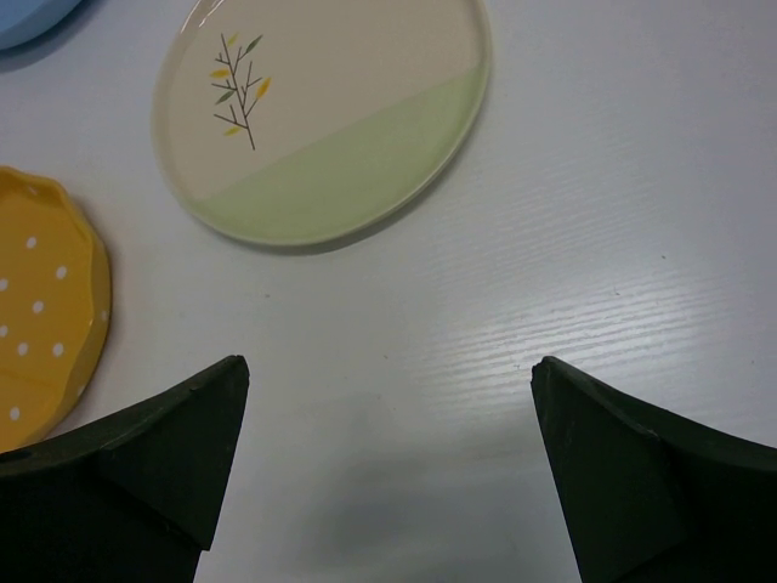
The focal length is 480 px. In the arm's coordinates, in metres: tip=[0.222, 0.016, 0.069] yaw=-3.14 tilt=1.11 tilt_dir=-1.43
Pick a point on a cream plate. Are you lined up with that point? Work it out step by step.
Cream plate: at (306, 115)
Spot straight below the gripper: (438, 383)
Offset right in the picture ≈ -0.072 m
Offset up in the picture ≈ 0.154 m
Picture right, in the arm's axes = (cos(yaw), sin(yaw)) = (cos(-3.14), sin(-3.14)) = (-1.000, -0.002)
Picture up, in the arm's axes = (-sin(yaw), cos(yaw)) = (0.002, -1.000)
Move = offset right × picture right + offset up × picture up = -0.072 × (-1.000, -0.002) + 0.154 × (0.002, -1.000) = (0.072, -0.154) m
New position = tip + move = (0.222, 0.016) + (0.072, -0.154) = (0.294, -0.138) m
Length of the move = √(0.072² + (-0.154)²) = 0.170 m
Lined up (within 0.02 m)? 0.170 ≥ 0.02, so no
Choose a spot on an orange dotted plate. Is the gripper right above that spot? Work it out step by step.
Orange dotted plate: at (55, 276)
Spot straight below the gripper: (438, 383)
Offset right in the picture ≈ -0.239 m
Offset up in the picture ≈ 0.070 m
Picture right, in the arm's axes = (cos(yaw), sin(yaw)) = (cos(-3.14), sin(-3.14)) = (-1.000, -0.002)
Picture up, in the arm's axes = (-sin(yaw), cos(yaw)) = (0.002, -1.000)
Move = offset right × picture right + offset up × picture up = -0.239 × (-1.000, -0.002) + 0.070 × (0.002, -1.000) = (0.239, -0.070) m
New position = tip + move = (0.222, 0.016) + (0.239, -0.070) = (0.461, -0.054) m
Length of the move = √(0.239² + (-0.070)²) = 0.249 m
Lined up (within 0.02 m)? 0.249 ≥ 0.02, so no
